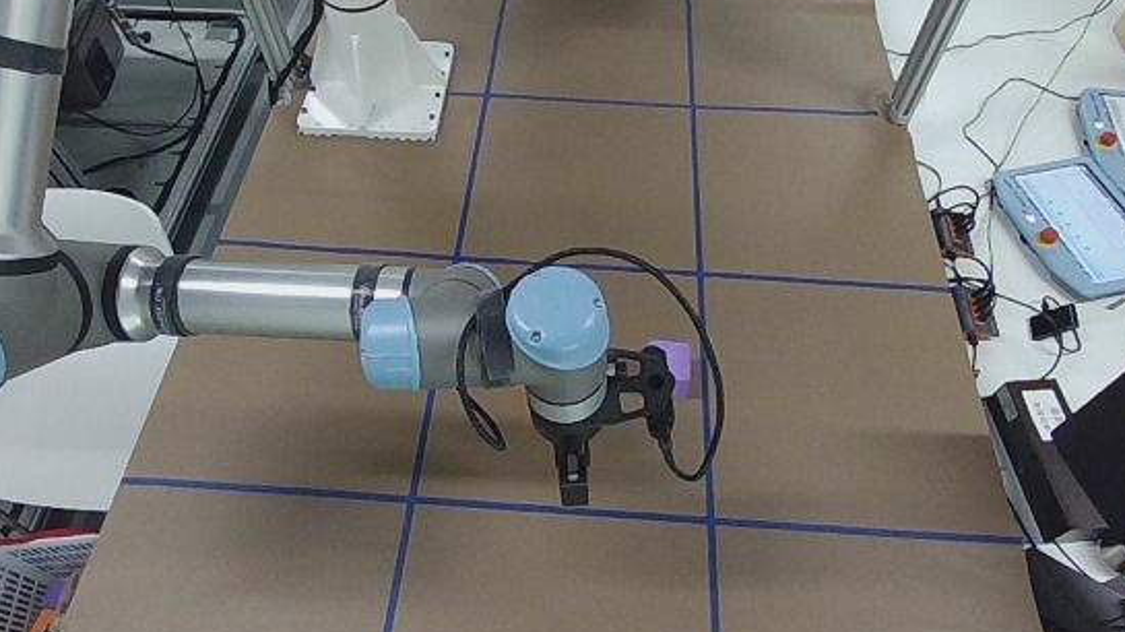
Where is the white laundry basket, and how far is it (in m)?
(17, 587), 1.657 m
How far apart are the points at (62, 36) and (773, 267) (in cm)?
99.4
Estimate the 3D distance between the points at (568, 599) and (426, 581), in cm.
18.0
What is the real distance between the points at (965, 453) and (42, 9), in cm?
115.2
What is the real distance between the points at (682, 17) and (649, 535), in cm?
110.8
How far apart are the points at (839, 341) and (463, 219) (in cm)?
63.6
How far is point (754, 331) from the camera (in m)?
1.171
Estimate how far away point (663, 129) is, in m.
1.429
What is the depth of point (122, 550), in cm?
98.0
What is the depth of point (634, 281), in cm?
122.3
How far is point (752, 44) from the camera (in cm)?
157.2
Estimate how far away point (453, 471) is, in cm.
104.3
